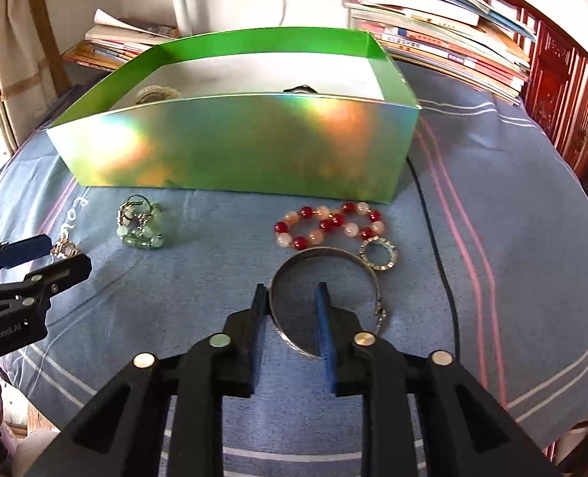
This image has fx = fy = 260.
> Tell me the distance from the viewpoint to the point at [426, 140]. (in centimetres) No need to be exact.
20 centimetres
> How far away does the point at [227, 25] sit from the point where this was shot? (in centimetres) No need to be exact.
44 centimetres
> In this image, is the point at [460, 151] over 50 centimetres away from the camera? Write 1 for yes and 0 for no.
0
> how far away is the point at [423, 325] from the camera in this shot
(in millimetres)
117 millimetres
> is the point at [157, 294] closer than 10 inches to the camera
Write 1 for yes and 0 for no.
1
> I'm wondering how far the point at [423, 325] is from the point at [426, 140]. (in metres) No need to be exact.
0.17 metres
